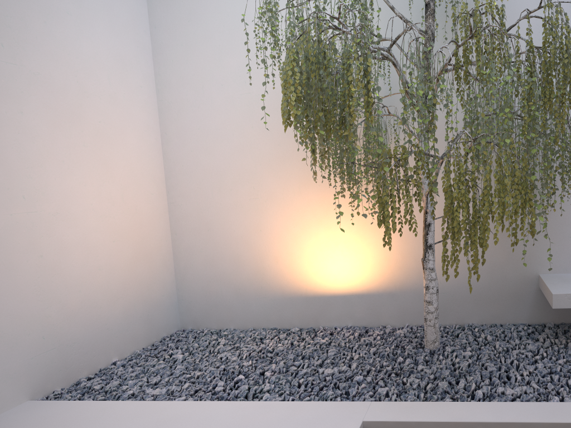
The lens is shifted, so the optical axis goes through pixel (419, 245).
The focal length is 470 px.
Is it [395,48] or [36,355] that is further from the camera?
[395,48]

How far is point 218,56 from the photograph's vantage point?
3917 millimetres

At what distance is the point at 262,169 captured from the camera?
4.00 m

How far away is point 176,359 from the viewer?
3.49 metres

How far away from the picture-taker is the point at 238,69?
3.91 m

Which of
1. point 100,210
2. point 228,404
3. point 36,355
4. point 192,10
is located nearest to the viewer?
point 228,404

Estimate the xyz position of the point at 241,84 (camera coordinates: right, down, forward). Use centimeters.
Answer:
(-150, -135, 393)

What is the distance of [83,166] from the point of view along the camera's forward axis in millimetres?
3265

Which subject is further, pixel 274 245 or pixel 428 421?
pixel 274 245

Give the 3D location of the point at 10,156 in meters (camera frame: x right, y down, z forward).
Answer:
(-2.40, -0.52, 2.75)

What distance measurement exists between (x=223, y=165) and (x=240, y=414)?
2333mm

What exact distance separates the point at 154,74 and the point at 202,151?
764mm

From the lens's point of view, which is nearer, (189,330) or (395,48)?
(395,48)

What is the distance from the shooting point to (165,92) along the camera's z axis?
401 cm

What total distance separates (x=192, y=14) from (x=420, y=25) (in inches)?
75.5

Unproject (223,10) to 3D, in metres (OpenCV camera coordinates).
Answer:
(-1.63, -1.93, 3.86)

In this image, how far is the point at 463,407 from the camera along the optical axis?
2.44 meters

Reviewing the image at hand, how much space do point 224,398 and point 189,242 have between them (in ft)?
6.20

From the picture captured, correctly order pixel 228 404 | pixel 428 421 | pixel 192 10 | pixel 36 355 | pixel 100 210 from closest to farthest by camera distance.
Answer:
pixel 428 421, pixel 228 404, pixel 36 355, pixel 100 210, pixel 192 10

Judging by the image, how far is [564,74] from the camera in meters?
2.49

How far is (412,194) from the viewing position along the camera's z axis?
248 centimetres

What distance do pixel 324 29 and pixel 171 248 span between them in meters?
2.74

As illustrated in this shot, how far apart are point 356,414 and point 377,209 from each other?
6.27ft
